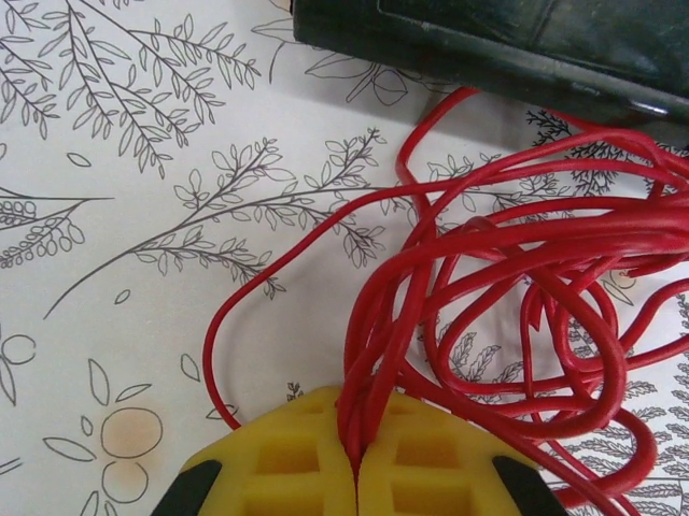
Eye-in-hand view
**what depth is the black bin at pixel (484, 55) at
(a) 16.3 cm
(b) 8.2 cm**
(b) 8.2 cm

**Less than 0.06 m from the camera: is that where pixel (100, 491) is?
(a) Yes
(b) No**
(b) No

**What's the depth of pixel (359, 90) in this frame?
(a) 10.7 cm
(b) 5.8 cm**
(a) 10.7 cm

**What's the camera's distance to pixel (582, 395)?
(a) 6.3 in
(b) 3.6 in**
(b) 3.6 in

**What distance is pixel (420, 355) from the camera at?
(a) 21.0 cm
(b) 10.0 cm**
(b) 10.0 cm

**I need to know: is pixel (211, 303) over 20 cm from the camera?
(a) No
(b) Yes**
(a) No

